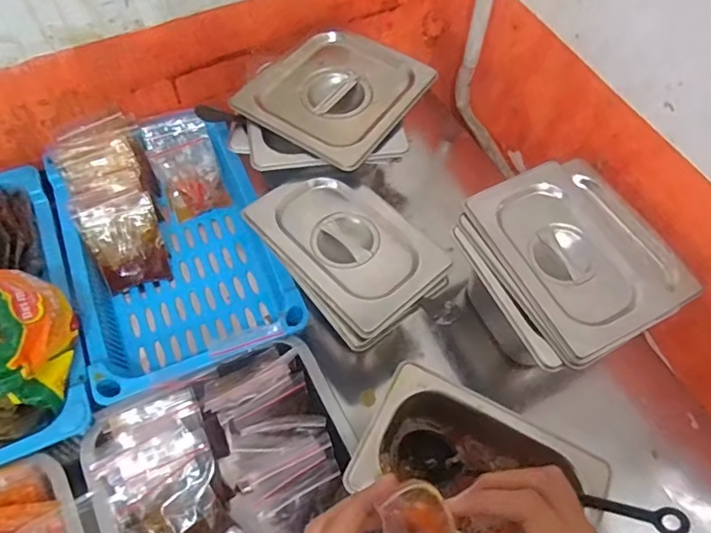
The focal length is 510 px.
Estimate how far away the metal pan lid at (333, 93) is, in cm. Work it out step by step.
Edge pixels: (229, 102), (436, 73)
Physical size ≈ 22.2 cm
Size in pixels = √((436 − 229)² + (102 − 73)²) = 209 px
Depth = focal length × physical size ÷ size in pixels = 510 × 22.2 ÷ 209 = 54.2 cm
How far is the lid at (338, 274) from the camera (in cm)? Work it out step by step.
Edge pixels: (276, 186), (391, 328)
Physical size ≈ 16.7 cm
Size in pixels = √((391 − 276)² + (328 − 186)²) = 183 px
Depth = focal length × physical size ÷ size in pixels = 510 × 16.7 ÷ 183 = 46.5 cm
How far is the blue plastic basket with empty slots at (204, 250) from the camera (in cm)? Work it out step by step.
Edge pixels: (140, 125), (229, 358)
Physical size ≈ 26.6 cm
Size in pixels = √((229 − 140)² + (358 − 125)²) = 249 px
Depth = focal length × physical size ÷ size in pixels = 510 × 26.6 ÷ 249 = 54.5 cm
